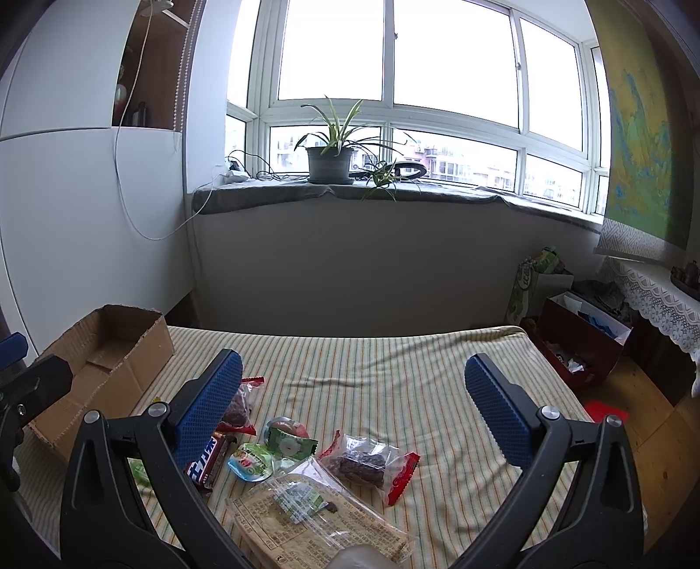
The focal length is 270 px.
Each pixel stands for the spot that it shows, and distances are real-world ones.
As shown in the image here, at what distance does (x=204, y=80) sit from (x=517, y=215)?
3.754ft

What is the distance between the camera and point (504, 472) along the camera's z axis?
0.176 metres

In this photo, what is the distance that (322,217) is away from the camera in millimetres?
732

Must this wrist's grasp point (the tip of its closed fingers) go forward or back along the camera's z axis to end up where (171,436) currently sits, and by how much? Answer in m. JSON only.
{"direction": "back", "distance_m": 0.074}

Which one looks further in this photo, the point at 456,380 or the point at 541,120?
the point at 541,120

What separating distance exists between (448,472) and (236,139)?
1.461 metres

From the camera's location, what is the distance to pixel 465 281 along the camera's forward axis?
0.818 m

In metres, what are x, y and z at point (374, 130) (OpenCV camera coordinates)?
(0.126, -0.810, 1.338)

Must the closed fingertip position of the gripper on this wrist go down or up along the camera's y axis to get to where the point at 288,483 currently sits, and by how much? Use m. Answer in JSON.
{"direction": "down", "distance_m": 0.116}

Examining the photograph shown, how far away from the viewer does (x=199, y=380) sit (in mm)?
79

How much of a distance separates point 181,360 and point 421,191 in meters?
0.684

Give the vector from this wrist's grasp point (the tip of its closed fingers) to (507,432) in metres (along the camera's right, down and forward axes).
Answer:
(0.048, 0.013, -0.065)

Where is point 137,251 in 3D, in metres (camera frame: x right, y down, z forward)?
(-0.534, -0.064, 0.515)

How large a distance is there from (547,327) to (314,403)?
726 millimetres

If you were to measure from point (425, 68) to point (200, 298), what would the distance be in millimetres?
1645

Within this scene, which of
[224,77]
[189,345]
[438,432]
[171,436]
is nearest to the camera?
[171,436]

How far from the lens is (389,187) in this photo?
698 millimetres

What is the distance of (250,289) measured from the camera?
2.681 feet

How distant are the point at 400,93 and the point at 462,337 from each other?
4.700 feet

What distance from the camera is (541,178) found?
138.7cm

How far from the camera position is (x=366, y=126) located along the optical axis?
4.054ft

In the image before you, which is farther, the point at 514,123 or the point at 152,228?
the point at 514,123

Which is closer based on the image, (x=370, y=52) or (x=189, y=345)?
(x=189, y=345)

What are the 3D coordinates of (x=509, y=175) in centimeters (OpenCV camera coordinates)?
(100.5, -64.3, 141.1)

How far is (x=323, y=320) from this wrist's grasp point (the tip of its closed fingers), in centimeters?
73.5

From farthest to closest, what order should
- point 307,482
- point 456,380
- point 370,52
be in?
point 370,52 > point 456,380 > point 307,482

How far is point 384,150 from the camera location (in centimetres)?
134.7
